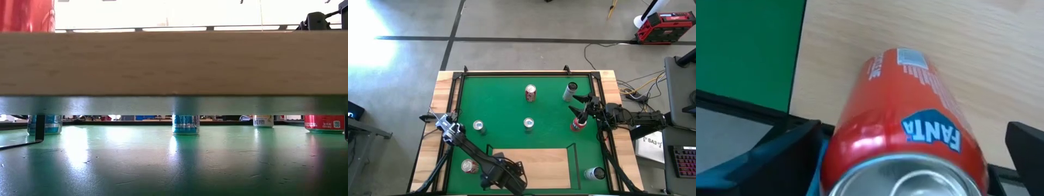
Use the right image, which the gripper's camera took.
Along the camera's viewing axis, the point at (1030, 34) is 175 mm out.
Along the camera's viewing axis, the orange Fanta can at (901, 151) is 83 mm out.
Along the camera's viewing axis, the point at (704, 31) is 241 mm out.
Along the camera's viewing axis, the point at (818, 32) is 189 mm out.
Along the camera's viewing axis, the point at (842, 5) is 179 mm out.
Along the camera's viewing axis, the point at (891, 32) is 184 mm out.
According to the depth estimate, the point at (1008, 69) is 187 mm from the camera.
